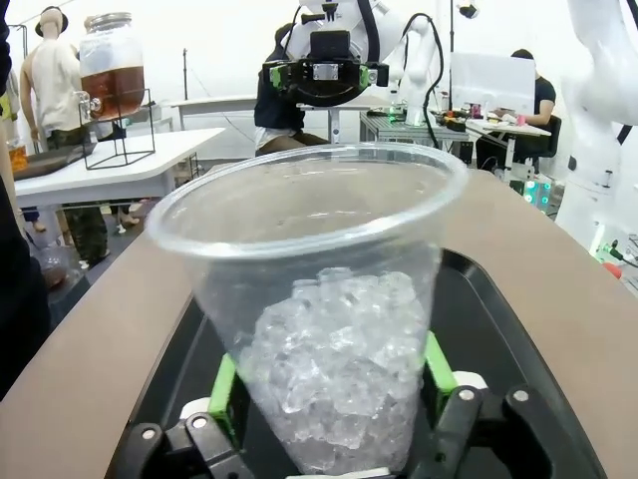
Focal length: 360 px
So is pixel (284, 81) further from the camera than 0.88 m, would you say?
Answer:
nope
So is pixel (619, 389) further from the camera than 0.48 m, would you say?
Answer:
nope
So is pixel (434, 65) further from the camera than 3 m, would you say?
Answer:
nope
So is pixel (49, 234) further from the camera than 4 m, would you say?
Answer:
nope
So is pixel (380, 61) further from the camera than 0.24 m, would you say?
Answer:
yep
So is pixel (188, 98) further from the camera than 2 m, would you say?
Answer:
yep
